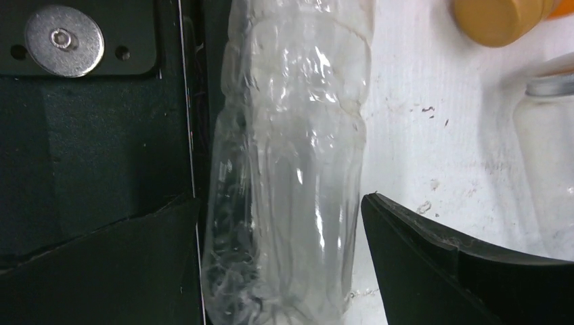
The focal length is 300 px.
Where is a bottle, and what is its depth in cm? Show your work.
Position in the image: (545, 110)
Endpoints: (543, 64), (543, 244)
Span in the image = 244 - 64 = 180 px
Actual span: about 12.9 cm
Distance from the camera = focal length * actual span / span in the image = 300 * 12.9 / 180 = 21.5 cm
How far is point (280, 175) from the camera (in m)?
0.137
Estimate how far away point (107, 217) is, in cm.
14.5
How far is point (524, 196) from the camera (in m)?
0.204
